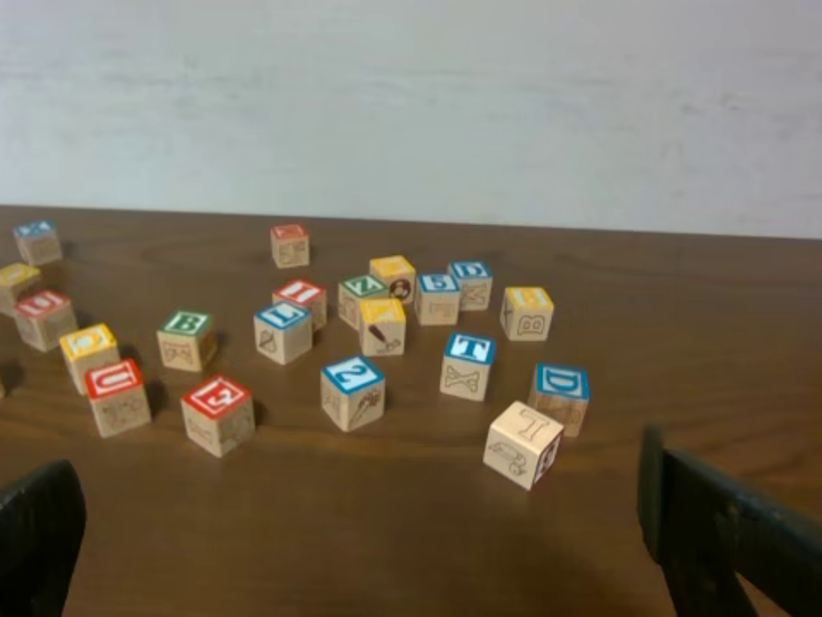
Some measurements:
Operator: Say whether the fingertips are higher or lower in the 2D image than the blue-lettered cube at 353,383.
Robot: Lower.
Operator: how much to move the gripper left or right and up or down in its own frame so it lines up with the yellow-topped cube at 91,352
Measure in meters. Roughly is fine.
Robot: 0.17 meters left, 0.10 meters down.
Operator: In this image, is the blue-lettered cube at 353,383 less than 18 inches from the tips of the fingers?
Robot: Yes.
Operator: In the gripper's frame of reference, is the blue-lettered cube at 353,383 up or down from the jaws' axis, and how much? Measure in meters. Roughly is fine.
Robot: 0.11 meters down.
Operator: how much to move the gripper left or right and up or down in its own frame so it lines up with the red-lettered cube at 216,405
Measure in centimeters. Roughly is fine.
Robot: 8 centimeters left, 11 centimeters down.
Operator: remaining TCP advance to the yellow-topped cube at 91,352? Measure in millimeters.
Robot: 236 millimeters.
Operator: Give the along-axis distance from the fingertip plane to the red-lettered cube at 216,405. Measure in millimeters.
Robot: 189 millimeters.
